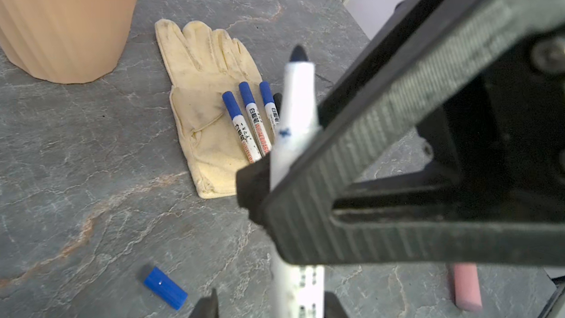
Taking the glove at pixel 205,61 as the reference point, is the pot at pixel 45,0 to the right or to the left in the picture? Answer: left
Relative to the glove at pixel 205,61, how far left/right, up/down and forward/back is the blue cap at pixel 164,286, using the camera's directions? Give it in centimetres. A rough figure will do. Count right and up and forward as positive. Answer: 0, -20, -16
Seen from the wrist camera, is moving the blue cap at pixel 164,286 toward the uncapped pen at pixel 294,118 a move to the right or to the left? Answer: right
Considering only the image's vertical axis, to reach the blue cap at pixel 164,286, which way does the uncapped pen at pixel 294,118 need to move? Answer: down
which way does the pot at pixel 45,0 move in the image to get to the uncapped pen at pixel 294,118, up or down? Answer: down
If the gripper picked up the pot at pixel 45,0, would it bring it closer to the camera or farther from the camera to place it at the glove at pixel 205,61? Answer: farther
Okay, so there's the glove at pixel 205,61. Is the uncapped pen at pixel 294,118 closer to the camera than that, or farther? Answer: closer
